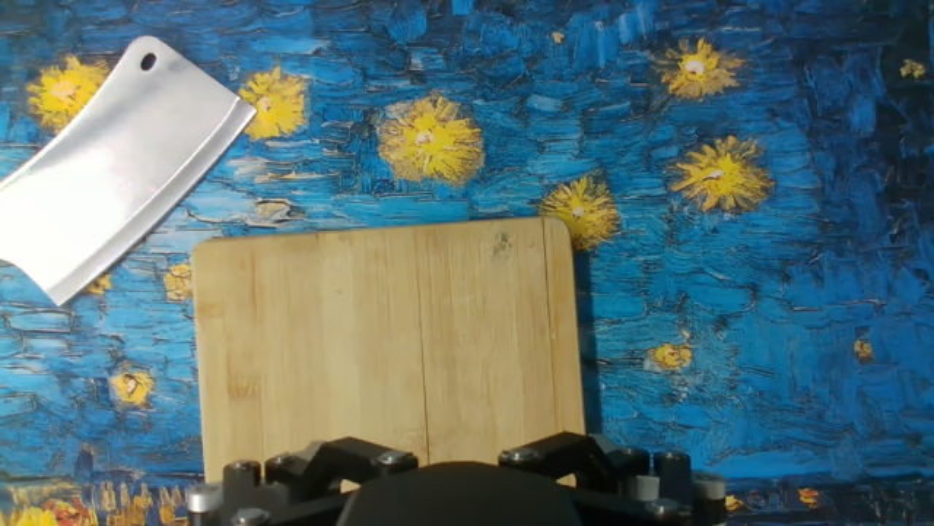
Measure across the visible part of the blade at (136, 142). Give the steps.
Real size ≈ 16.6 cm
Edges: (20, 266), (202, 72)
Size in pixels = √((202 − 20)² + (266 − 72)²) = 266 px
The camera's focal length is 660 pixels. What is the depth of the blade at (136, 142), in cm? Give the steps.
Distance = focal length × real size ÷ size in pixels = 660 × 16.6 ÷ 266 = 41.2 cm
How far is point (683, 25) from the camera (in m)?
0.425
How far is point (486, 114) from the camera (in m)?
0.423
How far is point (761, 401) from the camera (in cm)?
42.7
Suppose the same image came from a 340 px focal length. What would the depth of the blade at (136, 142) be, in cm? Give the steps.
Distance = focal length × real size ÷ size in pixels = 340 × 16.6 ÷ 266 = 21.2 cm
